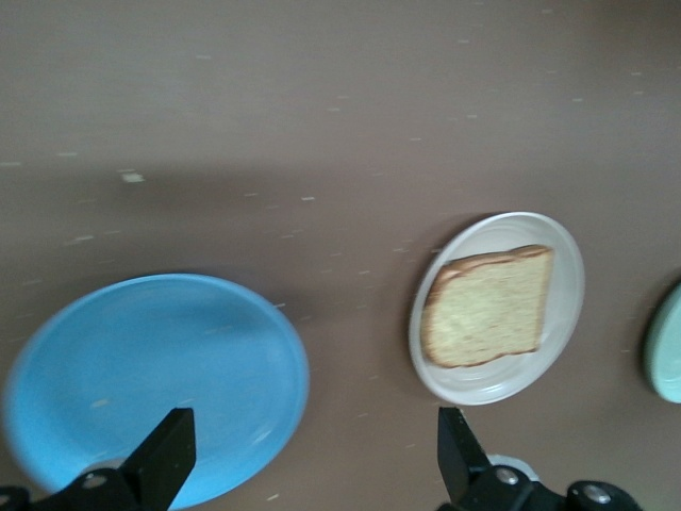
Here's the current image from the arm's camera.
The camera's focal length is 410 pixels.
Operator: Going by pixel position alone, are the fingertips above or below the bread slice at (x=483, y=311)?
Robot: Below.
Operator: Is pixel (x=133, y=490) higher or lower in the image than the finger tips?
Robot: Lower.
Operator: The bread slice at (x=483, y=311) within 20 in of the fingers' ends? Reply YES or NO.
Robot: YES.
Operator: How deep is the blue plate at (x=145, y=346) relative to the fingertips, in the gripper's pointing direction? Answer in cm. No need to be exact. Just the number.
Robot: 14
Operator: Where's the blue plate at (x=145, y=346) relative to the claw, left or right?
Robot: left
